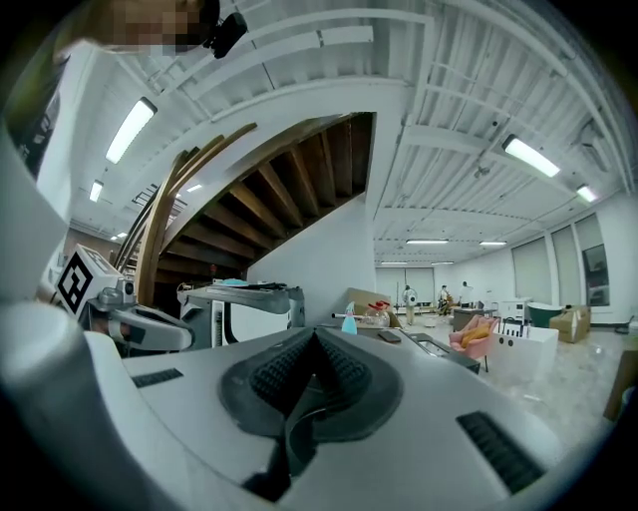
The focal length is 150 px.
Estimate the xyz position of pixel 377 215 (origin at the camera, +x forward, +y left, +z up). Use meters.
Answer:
(2.660, -1.073, 0.723)

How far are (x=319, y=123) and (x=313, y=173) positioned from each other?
0.562m

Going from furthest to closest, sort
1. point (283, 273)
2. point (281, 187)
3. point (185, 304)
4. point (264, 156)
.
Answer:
point (283, 273), point (281, 187), point (264, 156), point (185, 304)

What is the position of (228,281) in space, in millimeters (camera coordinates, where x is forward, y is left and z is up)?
(1003, 683, -213)

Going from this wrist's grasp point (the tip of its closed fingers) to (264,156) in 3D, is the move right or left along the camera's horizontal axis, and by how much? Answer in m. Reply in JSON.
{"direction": "left", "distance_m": 0.395}

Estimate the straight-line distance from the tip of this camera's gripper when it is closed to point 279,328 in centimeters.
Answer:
81.4

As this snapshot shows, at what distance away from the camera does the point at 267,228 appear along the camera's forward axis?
1.777 meters

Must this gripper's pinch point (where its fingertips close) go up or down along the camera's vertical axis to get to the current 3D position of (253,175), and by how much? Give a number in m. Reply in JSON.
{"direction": "up", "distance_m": 0.690}

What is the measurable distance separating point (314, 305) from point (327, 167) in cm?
169.1

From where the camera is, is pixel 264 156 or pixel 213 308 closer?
pixel 213 308

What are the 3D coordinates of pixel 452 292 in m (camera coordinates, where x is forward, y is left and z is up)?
(4.173, -4.659, -1.396)

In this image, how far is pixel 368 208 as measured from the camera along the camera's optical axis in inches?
93.12

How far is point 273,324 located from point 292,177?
126.1 cm

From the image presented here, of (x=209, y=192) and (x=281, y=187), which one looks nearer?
(x=209, y=192)

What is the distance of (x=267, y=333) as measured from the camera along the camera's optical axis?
723 mm

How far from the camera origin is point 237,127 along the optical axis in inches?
37.79

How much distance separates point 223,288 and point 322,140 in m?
1.326

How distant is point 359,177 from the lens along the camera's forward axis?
1924mm

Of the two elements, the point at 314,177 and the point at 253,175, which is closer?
the point at 253,175

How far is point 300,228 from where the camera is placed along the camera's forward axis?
214.2 centimetres

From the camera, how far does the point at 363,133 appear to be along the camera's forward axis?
48.12 inches

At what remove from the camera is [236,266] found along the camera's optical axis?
2006mm

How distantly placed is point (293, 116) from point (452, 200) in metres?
3.017

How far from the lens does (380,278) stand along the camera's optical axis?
5.452 m

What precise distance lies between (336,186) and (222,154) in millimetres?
1386

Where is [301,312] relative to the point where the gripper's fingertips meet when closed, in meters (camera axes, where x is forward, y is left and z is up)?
(1.478, 0.202, -0.608)

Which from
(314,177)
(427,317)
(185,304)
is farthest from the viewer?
(427,317)
